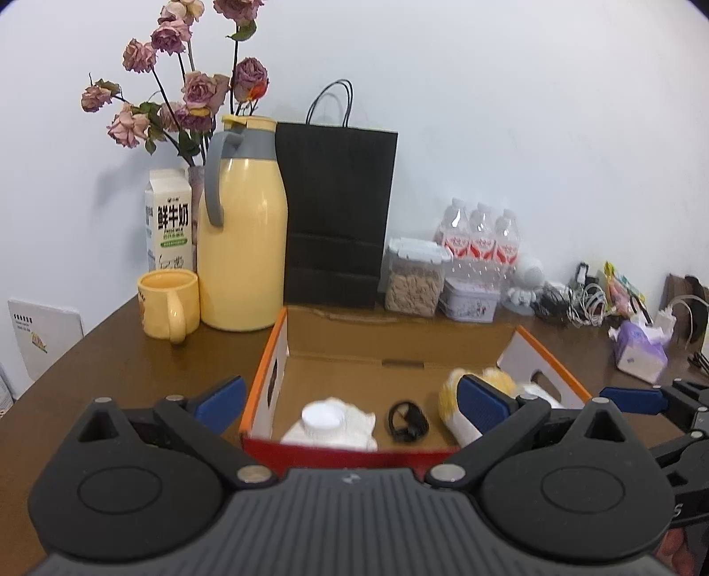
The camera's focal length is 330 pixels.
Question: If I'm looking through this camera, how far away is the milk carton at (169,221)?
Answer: 48.9 centimeters

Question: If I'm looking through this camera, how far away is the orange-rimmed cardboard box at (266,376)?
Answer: 28.0 centimeters

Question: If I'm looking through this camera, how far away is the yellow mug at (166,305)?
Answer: 39.5 centimeters

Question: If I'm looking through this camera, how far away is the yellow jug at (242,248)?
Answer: 43.8 centimeters

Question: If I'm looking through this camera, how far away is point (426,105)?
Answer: 60.1 centimeters

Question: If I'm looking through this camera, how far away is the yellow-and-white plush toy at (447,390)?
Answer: 31.5 centimeters

